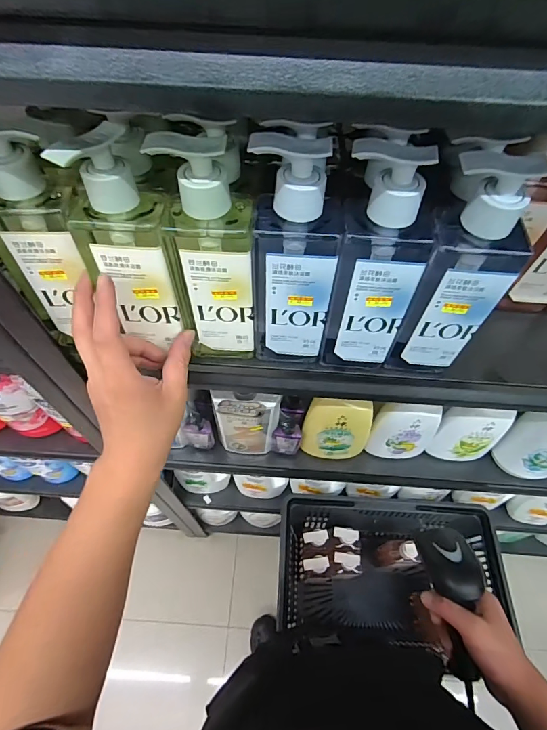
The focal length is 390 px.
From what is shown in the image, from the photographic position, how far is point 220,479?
3.194ft

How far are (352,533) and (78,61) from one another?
36.36 inches

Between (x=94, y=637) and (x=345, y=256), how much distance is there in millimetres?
379

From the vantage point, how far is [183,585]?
4.526ft

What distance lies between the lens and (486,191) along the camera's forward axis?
0.856 feet

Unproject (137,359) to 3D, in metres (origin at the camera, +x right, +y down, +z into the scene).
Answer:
(-0.138, -0.006, 0.394)

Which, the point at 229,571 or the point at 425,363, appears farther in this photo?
the point at 229,571

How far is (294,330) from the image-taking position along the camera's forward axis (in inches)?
14.78

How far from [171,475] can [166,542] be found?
22.96 inches

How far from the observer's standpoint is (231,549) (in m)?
1.45

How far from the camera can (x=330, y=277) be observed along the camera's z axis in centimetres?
31.8

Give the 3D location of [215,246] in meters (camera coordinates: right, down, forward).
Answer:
(-0.046, -0.094, 0.310)

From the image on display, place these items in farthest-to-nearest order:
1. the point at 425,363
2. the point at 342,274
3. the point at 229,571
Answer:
the point at 229,571
the point at 425,363
the point at 342,274

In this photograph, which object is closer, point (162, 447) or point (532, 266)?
point (162, 447)

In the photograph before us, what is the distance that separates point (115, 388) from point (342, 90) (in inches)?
10.28

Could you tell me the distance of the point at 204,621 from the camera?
52.60 inches

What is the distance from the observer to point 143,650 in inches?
49.48

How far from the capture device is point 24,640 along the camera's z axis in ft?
1.00

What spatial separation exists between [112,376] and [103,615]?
21.2 cm

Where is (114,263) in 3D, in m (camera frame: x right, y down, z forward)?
(-0.127, -0.081, 0.311)

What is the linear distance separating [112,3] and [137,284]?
0.19m

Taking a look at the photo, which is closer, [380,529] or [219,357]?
[219,357]

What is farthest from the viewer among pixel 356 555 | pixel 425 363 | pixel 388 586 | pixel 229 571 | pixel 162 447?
pixel 229 571
